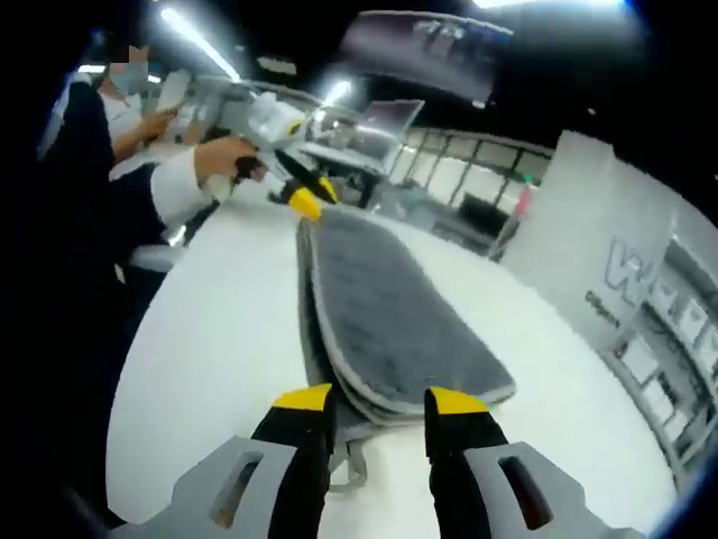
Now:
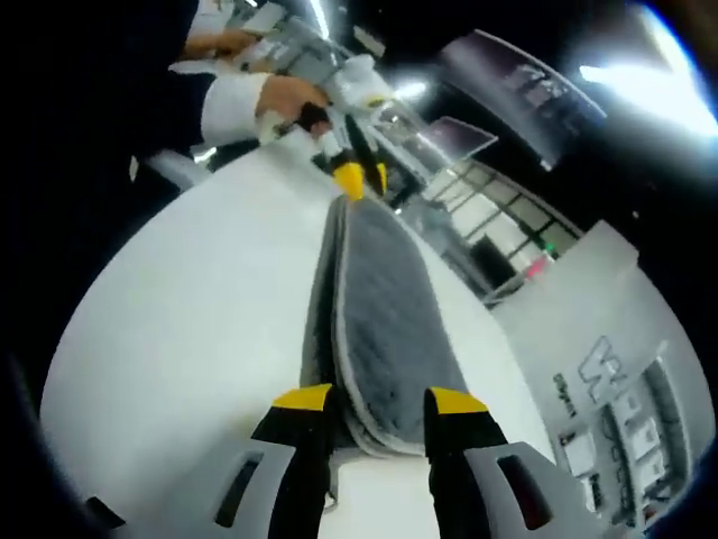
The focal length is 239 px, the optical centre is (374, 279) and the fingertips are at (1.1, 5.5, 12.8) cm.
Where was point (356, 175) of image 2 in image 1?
[305, 198]
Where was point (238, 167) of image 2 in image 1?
[206, 232]
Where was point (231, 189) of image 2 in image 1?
[206, 254]
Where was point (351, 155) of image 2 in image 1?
[295, 183]
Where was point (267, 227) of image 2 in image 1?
[245, 271]
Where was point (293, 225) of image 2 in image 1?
[269, 258]
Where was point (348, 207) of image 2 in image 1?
[310, 226]
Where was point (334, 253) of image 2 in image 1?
[308, 268]
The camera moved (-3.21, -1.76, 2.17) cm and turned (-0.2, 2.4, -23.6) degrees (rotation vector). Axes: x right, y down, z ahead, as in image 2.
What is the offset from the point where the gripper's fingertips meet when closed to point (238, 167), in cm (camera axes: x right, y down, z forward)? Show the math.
Match in image 1: (206, 232)
Lens distortion: too large to triangulate
Depth by eye ≈ 20.5 cm
Right of the camera ≈ -14.6 cm
Down from the camera ≈ -12.0 cm
From the fingertips = (right, down, depth) - fingertips = (-14.6, -12.0, 20.5) - (1.1, 5.5, 12.8) = (-15.7, -17.5, 7.7) cm
Between the fingers? no
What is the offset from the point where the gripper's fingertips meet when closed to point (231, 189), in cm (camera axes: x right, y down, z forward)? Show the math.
Match in image 1: (206, 254)
Lens distortion: too large to triangulate
Depth by eye ≈ 17.8 cm
Right of the camera ≈ -13.0 cm
Down from the camera ≈ -8.2 cm
From the fingertips = (right, down, depth) - fingertips = (-13.0, -8.2, 17.8) - (1.1, 5.5, 12.8) = (-14.1, -13.7, 5.0) cm
Between the fingers? no
